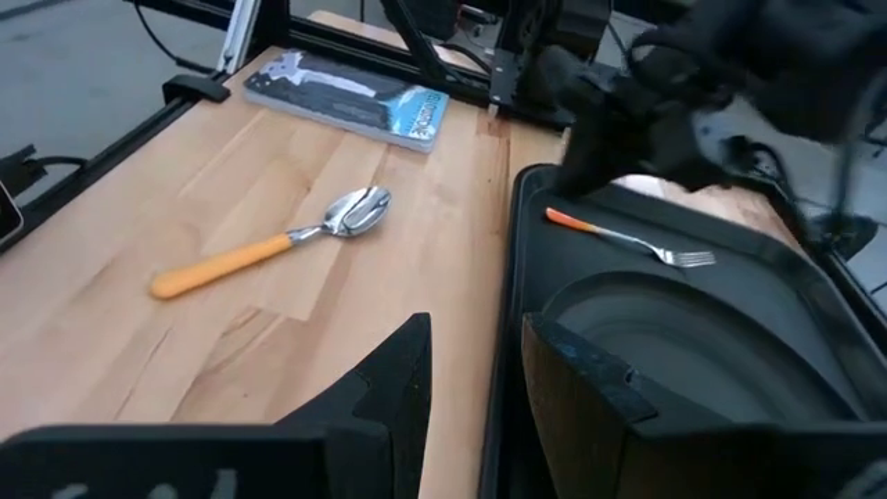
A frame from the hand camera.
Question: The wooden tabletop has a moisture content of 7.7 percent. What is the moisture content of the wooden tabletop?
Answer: The wooden tabletop's moisture content is 7.7 percent.

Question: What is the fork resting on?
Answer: The fork is resting on the black tray.

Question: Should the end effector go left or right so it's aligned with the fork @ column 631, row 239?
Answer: Right

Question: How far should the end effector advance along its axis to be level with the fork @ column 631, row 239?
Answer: 352 mm

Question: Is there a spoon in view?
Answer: Yes, there is a spoon in view.

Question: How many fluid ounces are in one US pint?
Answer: 16 US fluid ounces

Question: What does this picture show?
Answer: It shows a robot gripper over a wooden tabletop with a spoon, a book-like item, and a black tray holding a fork and a dark round plate.

